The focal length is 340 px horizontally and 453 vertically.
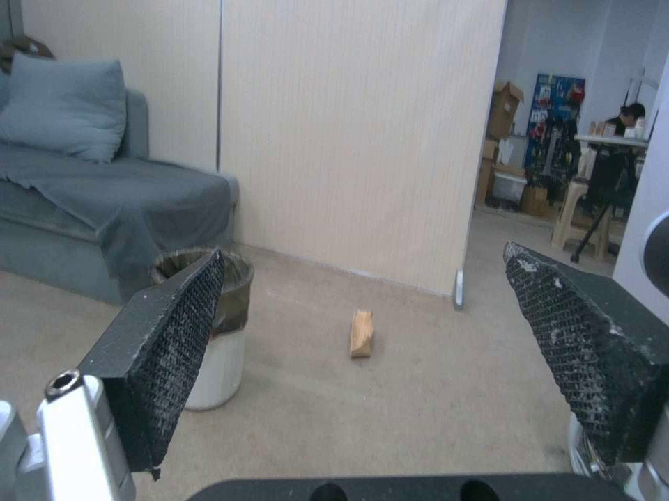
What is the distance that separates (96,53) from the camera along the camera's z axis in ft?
6.011

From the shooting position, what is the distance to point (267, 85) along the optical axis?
64.90 inches

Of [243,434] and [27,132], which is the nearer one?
[243,434]

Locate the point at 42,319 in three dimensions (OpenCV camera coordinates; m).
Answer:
(-0.920, 0.154, 1.065)

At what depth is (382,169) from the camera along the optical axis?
1.602m

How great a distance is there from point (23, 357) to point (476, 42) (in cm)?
173.2

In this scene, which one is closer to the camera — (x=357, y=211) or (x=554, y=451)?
(x=554, y=451)

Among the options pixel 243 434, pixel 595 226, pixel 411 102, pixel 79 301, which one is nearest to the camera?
pixel 243 434

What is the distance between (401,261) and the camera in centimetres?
167.6

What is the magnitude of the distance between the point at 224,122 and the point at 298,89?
42.1 centimetres

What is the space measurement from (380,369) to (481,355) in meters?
0.425

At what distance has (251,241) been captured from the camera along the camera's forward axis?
6.081 ft

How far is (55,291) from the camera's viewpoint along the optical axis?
3.948 ft

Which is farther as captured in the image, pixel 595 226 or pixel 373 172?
pixel 595 226

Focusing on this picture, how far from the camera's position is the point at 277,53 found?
1602 mm

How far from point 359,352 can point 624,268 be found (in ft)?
4.226

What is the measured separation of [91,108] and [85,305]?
0.846 meters

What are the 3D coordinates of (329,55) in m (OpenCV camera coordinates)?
(-0.023, -0.680, 1.549)

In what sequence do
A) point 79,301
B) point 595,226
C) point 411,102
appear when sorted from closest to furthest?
point 79,301 < point 411,102 < point 595,226

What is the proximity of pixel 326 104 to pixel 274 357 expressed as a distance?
3.119ft

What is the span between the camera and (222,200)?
5.369 ft

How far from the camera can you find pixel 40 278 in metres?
1.263

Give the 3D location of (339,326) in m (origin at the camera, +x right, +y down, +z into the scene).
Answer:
(0.015, 0.206, 1.273)
